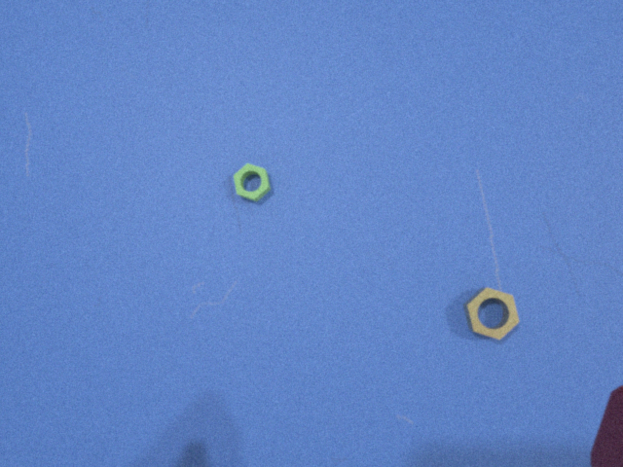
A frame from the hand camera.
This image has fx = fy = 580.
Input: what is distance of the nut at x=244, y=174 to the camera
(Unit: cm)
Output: 17.3 centimeters
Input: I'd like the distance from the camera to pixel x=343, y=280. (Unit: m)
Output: 0.171 meters
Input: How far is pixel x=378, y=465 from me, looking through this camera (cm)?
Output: 16.5 centimeters
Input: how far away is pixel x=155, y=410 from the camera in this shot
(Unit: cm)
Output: 17.1 centimeters
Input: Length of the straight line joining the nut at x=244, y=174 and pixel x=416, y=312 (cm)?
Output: 6.5 centimeters
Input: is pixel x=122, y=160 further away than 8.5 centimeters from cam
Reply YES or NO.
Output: YES
